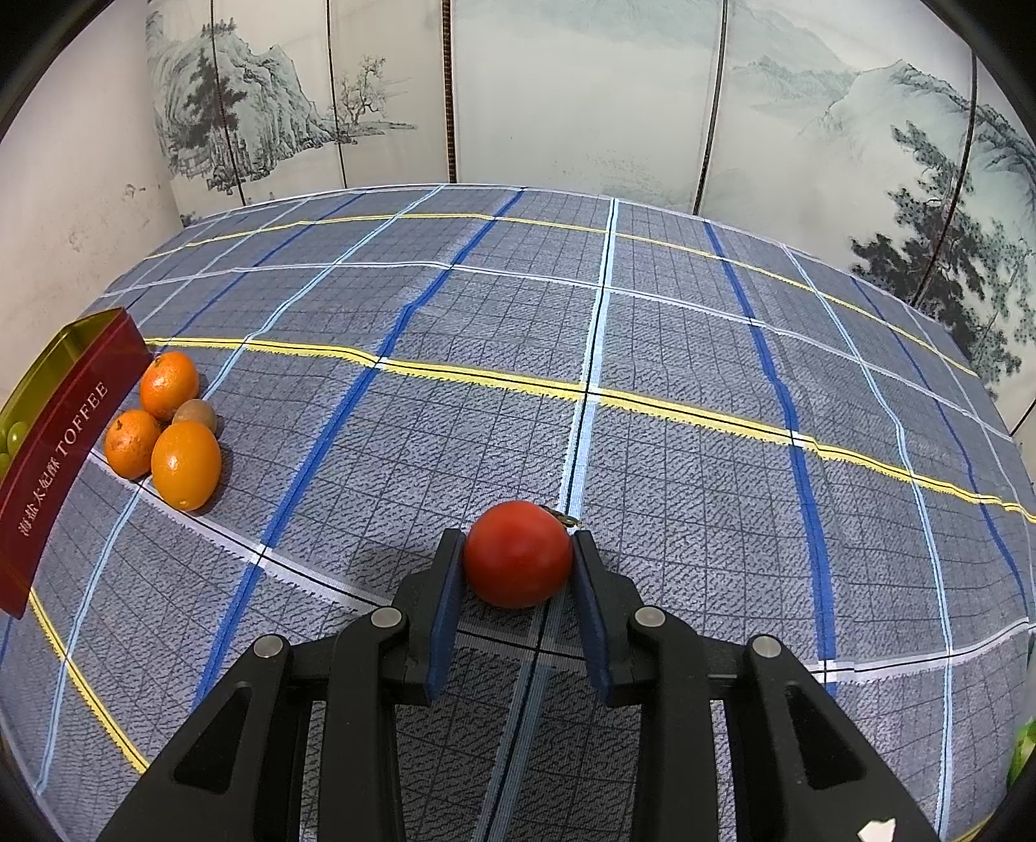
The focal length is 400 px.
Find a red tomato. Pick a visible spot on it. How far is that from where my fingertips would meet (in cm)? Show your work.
Where the fingertips would meet: pixel (517, 550), depth ≈ 12.9 cm
Red tomato: pixel (516, 548), depth ≈ 10.0 cm
Ahead = object depth − fingertip depth = 10.0 − 12.9 = -2.9 cm
Right of the fingertips ≈ 0.0 cm
Down from the fingertips ≈ -0.9 cm
Total distance = √(ahead² + right² + down²) = √((-2.9)² + 0.0² + (-0.9)²) = 3.0 cm
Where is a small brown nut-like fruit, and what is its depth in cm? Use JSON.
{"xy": [195, 410], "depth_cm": 14.3}
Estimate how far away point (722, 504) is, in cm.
13.8
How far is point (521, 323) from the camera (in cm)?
21.0
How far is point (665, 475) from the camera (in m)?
0.15
